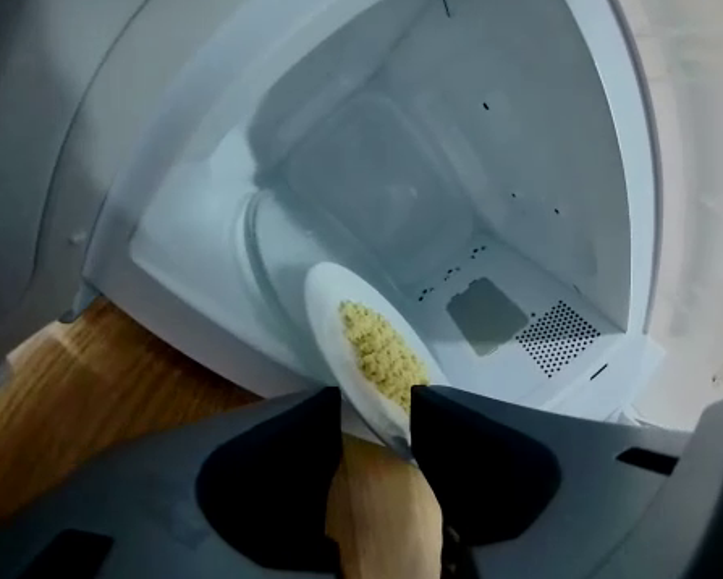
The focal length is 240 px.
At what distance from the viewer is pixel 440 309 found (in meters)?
0.33

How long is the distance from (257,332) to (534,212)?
27.4 centimetres

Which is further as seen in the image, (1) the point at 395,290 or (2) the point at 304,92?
(1) the point at 395,290

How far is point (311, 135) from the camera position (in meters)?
0.26

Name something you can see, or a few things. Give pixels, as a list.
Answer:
- plate [329,296]

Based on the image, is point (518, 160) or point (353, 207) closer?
point (518, 160)

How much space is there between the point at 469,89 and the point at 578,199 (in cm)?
12.8

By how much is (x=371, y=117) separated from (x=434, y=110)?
0.08m

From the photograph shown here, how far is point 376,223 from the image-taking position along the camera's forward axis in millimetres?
332

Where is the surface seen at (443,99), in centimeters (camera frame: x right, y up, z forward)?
(7.9, 18.2, 18.8)

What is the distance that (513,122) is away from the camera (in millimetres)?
150

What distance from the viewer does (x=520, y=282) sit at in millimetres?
266

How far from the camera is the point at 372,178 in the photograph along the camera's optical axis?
29.7 cm

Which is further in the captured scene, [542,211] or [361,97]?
[361,97]

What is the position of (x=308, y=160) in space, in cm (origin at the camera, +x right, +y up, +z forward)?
(-6.7, 15.8, 27.4)

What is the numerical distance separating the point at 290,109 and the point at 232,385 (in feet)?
0.75

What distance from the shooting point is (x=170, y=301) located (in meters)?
0.09

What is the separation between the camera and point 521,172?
0.19 m
